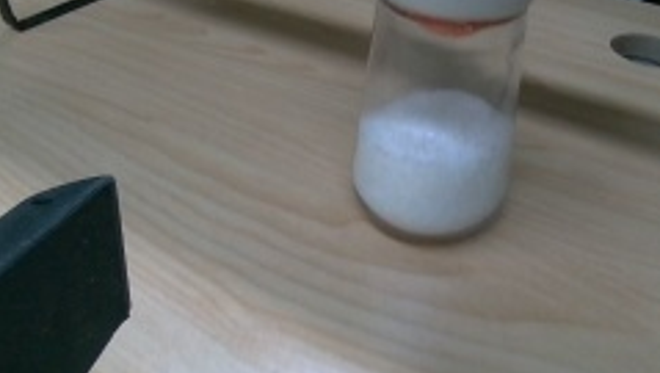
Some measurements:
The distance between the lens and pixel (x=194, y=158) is 25 cm.
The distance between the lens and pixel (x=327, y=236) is 22 cm.
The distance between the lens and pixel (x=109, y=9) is 36 cm.
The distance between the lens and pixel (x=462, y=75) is 19 cm.
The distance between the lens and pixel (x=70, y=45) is 32 cm.
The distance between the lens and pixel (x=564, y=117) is 28 cm.
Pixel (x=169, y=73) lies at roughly 30 cm from the camera.
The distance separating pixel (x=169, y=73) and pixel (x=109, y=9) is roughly 9 cm.
